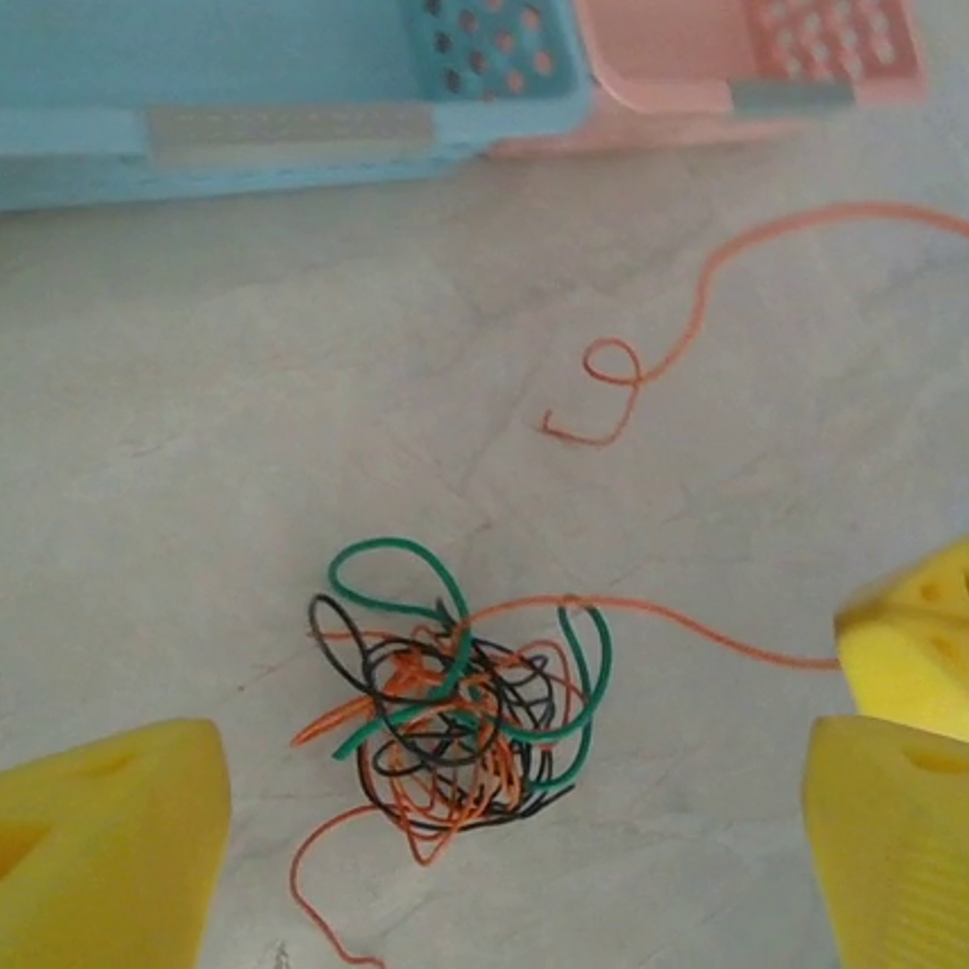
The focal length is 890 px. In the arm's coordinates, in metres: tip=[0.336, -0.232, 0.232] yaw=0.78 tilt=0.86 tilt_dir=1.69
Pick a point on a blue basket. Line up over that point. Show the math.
Blue basket: pixel (55, 41)
Spot straight below the gripper: (102, 660)
Error right in the picture ≈ -0.029 m
Error up in the picture ≈ 0.187 m
Picture right, in the arm's axes = (cos(yaw), sin(yaw)) = (cos(0.78), sin(0.78)) = (0.711, 0.703)
Picture up, in the arm's axes = (-sin(yaw), cos(yaw)) = (-0.703, 0.711)
Move = error right × picture right + error up × picture up = -0.029 × (0.711, 0.703) + 0.187 × (-0.703, 0.711) = (-0.152, 0.113) m
Target = tip + move = (0.336, -0.232) + (-0.152, 0.113) = (0.184, -0.119) m
Length of the move = √((-0.152)² + 0.113²) = 0.189 m
Lined up before moving (within 0.02 m)? 0.189 ≥ 0.02, so no
